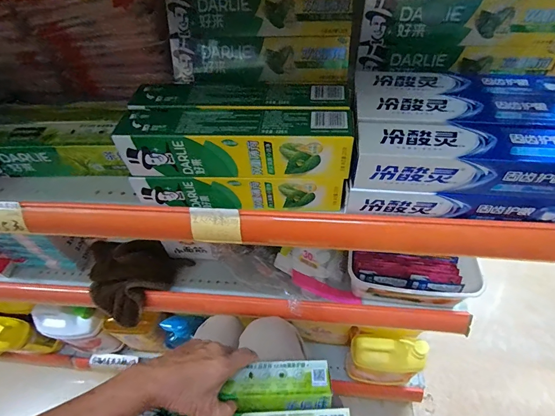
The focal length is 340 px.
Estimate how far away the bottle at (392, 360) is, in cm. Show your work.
Edge pixels: (346, 357), (426, 363)
True size ≈ 18.5 cm
Apparent size = √((426 − 346)² + (363 − 357)²) = 80 px
Depth = focal length × true size / apparent size = 340 × 18.5 / 80 = 78.6 cm
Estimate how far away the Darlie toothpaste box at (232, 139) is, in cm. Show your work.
Edge pixels: (112, 140), (353, 143)
True size ≈ 25.6 cm
Apparent size = √((353 − 112)² + (143 − 140)²) = 241 px
Depth = focal length × true size / apparent size = 340 × 25.6 / 241 = 36.1 cm
